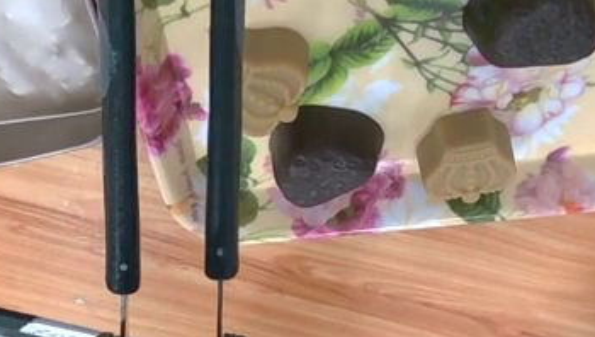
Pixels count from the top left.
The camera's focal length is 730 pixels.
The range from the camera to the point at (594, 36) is 189 millimeters.
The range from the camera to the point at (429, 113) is 224 millimeters.
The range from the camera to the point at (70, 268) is 270 millimeters.
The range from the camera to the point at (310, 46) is 204 millimeters.
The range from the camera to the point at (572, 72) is 217 millimeters.
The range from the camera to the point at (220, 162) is 131 millimeters.
